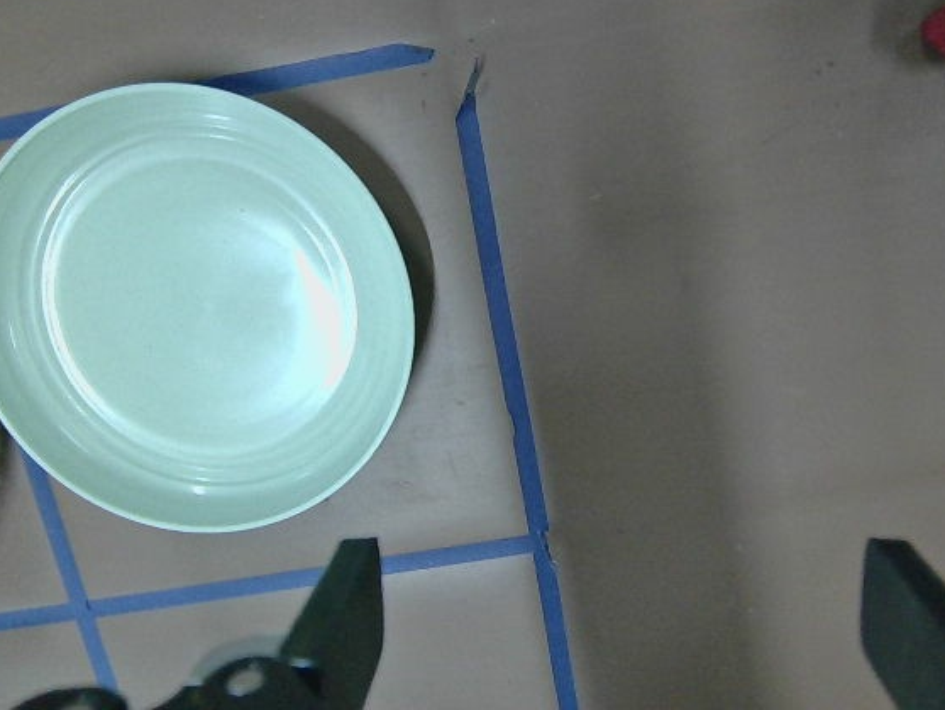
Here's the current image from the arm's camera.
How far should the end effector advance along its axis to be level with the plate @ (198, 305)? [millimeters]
203 mm
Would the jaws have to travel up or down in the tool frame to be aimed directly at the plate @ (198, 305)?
Up
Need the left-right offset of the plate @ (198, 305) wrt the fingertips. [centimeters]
Left by 17.0 cm
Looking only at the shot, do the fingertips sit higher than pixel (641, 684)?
Yes
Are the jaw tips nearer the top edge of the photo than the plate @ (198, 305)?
No
